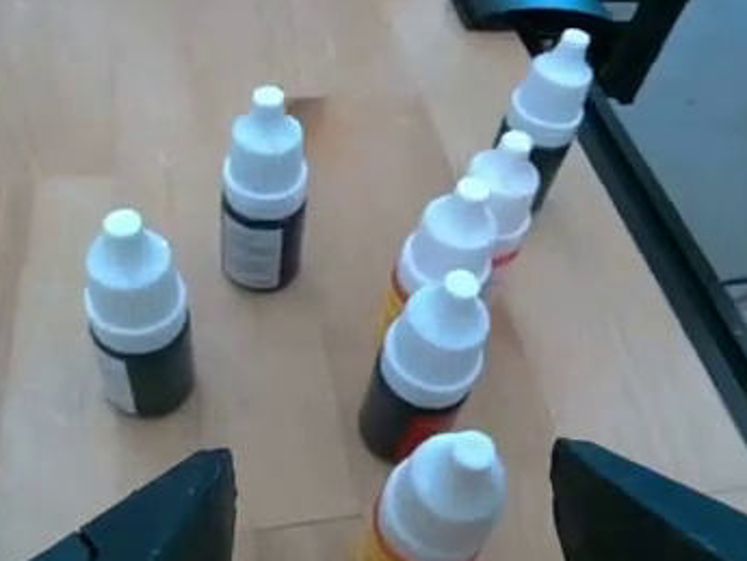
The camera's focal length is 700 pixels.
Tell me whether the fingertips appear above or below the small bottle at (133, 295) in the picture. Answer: below
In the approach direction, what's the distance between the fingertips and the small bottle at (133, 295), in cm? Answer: 1.6 cm
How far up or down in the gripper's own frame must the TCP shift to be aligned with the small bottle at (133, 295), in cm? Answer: 2.2 cm up
